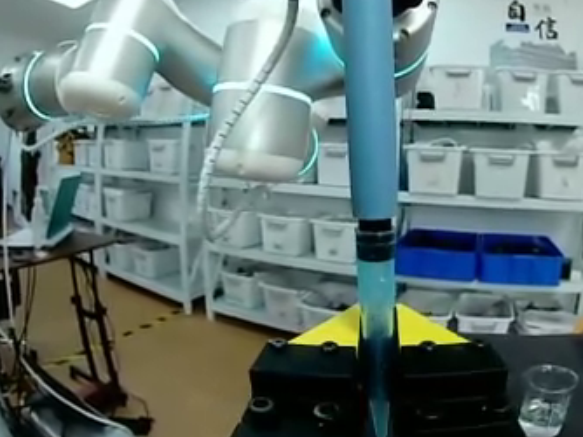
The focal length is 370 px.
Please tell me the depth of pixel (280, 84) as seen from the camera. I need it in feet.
1.1 feet
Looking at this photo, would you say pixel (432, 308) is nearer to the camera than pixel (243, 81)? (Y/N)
N
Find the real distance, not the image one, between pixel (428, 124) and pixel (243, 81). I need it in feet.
6.5 feet
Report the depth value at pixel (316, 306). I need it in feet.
6.7 feet
